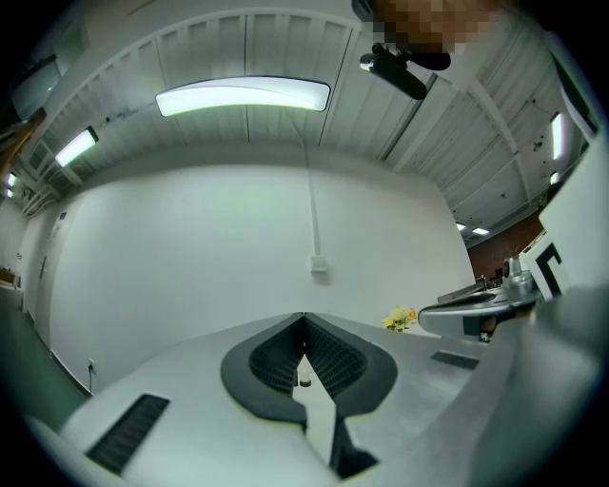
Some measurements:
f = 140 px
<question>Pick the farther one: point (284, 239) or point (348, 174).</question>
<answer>Point (348, 174) is further.</answer>
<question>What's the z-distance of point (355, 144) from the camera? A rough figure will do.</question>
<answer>About 135 centimetres from the camera.</answer>
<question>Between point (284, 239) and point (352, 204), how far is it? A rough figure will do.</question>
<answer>I get 62 centimetres.</answer>
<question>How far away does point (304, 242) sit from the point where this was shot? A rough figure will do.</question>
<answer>Roughly 88 centimetres.</answer>
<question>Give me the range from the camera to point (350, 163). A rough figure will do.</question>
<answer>Point (350, 163) sits about 133 centimetres away.</answer>
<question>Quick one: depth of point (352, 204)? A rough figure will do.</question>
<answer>Estimated at 109 centimetres.</answer>
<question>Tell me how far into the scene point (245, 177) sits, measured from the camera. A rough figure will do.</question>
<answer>Close to 102 centimetres.</answer>
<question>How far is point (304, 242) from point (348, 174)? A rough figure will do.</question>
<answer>It's about 84 centimetres.</answer>
